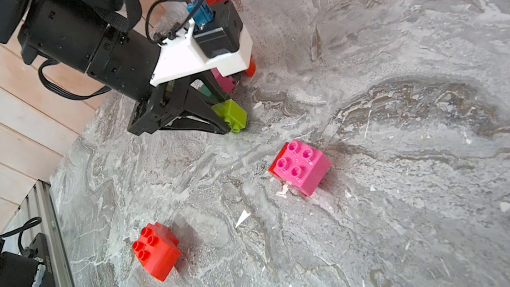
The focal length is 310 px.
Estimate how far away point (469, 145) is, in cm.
21.5
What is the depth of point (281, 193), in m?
0.29
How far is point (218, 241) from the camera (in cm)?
31.4
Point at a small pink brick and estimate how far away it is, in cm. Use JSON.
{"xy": [302, 164], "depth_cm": 24.9}
